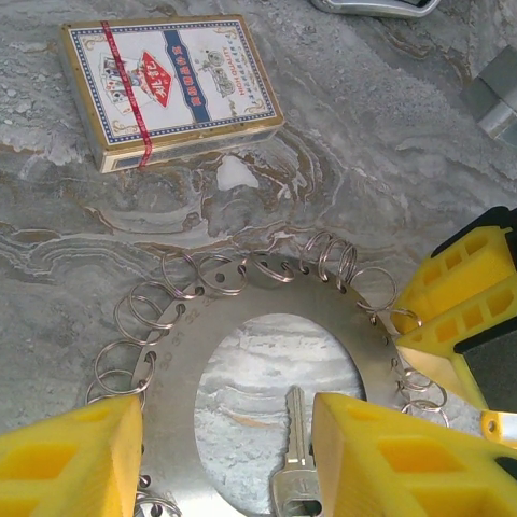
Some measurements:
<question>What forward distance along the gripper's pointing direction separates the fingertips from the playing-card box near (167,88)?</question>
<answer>12.4 centimeters.</answer>
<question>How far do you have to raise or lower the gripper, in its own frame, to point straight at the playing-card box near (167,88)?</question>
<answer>Up 6.0 centimeters.</answer>
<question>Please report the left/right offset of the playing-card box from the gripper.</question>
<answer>Left 2.5 centimeters.</answer>
